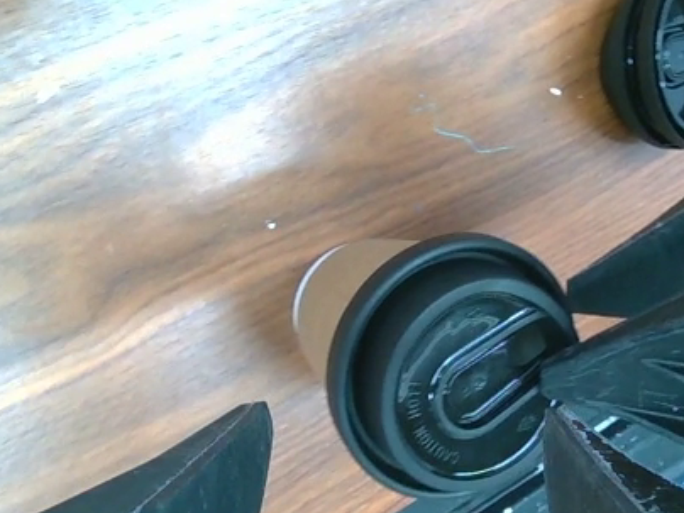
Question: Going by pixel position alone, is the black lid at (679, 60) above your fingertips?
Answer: Yes.

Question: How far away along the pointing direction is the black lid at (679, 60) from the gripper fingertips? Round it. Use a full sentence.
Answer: Moving straight along its axis, the tool tip reaches the level of the black lid at (679, 60) after 0.23 meters.

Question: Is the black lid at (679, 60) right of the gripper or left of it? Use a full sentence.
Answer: To line up with the black lid at (679, 60), the gripper must shift right.

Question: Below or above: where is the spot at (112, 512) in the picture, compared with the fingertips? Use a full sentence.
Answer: The spot at (112, 512) appears below the fingertips in the picture.

